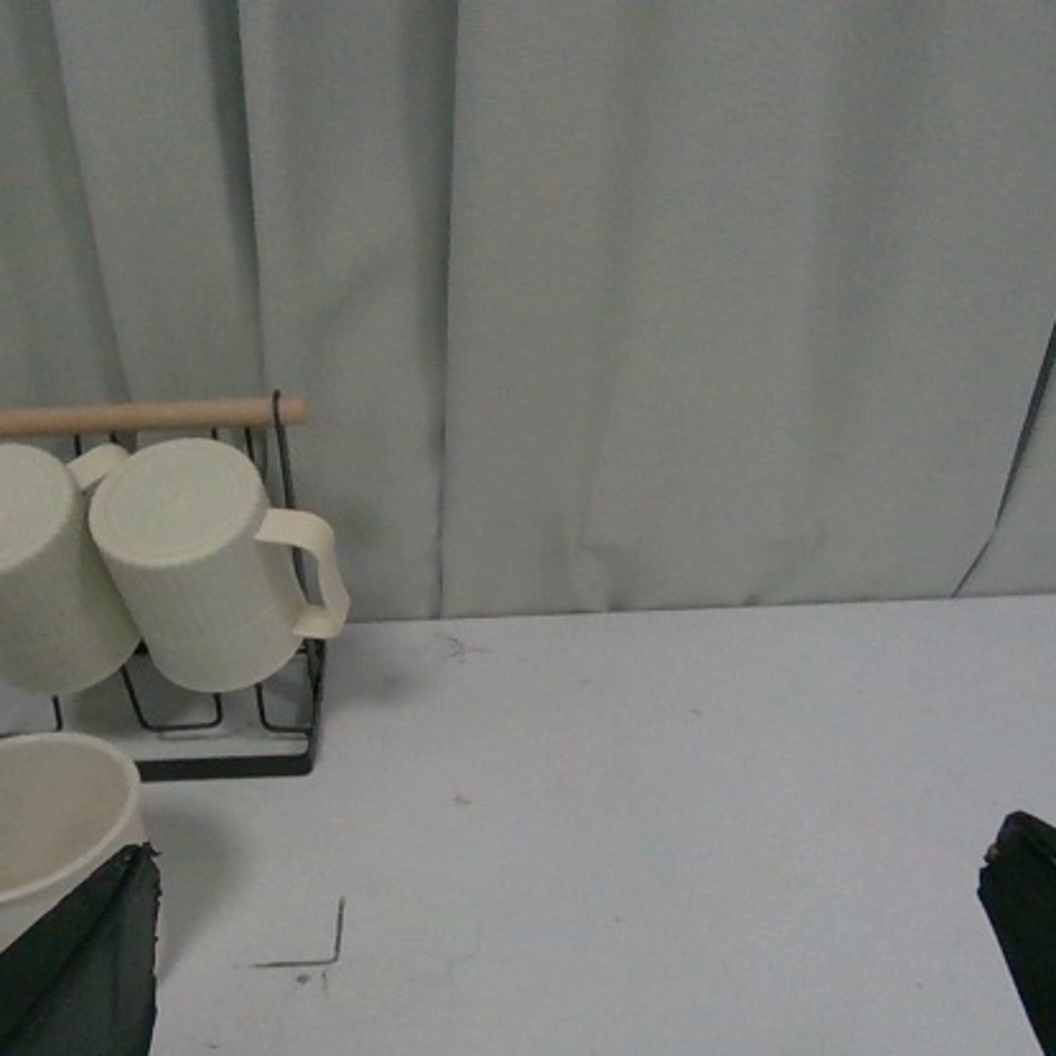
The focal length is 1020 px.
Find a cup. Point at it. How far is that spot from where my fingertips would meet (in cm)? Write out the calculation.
Where the fingertips would meet: pixel (528, 850), depth ≈ 10.0 cm
Cup: pixel (189, 535), depth ≈ 41.7 cm
Forward = object depth − fingertip depth = 41.7 − 10.0 = 31.7 cm
Right of the fingertips ≈ -11.4 cm
Down from the fingertips ≈ -5.8 cm
Total distance = √(forward² + right² + down²) = √(31.7² + (-11.4)² + (-5.8)²) = 34.2 cm
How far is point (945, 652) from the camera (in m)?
0.595
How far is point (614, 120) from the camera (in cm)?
46.0
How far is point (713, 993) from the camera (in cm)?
39.4
